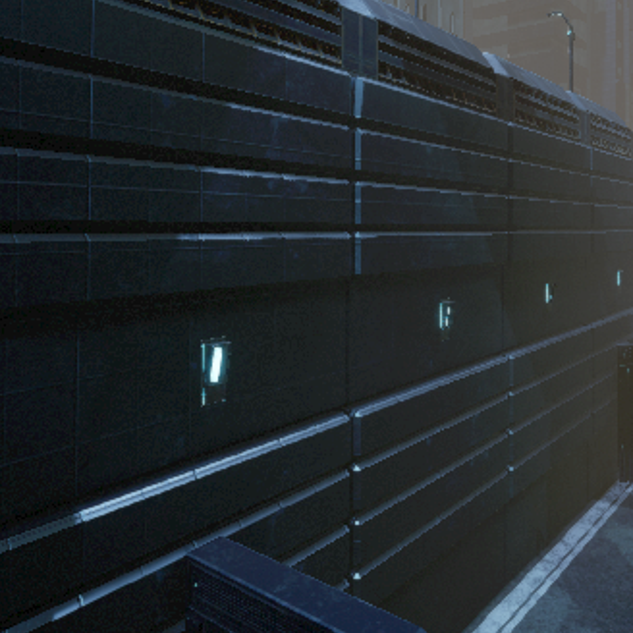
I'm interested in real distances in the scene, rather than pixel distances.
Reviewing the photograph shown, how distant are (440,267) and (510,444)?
5.76 meters

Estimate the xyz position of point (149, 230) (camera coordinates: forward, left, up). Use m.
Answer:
(8.33, 2.10, 1.16)

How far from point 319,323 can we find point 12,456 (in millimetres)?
4742

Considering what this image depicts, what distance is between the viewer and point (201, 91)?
8543mm

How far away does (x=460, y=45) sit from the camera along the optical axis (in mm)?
14203

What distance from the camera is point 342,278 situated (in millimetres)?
10789

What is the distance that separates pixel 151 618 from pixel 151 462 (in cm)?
186

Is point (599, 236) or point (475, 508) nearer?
point (475, 508)

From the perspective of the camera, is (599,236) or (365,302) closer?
(365,302)

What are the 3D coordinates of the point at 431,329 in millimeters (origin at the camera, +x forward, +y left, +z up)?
(13199, -2493, -232)

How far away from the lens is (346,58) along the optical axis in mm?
10841

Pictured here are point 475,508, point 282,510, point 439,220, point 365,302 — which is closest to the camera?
point 282,510

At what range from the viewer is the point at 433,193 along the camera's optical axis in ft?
40.9

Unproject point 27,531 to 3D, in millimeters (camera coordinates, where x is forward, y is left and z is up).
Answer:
(7694, 2994, -2201)

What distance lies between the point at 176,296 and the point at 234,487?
2914mm

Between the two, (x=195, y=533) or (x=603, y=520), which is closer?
(x=195, y=533)

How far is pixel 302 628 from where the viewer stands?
25.0 ft

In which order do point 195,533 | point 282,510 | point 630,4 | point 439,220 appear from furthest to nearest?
point 630,4 → point 439,220 → point 282,510 → point 195,533

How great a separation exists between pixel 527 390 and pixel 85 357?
469 inches

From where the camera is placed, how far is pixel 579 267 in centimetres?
1920

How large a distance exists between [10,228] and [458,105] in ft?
32.8

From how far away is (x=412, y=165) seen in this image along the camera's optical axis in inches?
467

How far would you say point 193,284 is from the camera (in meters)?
8.65
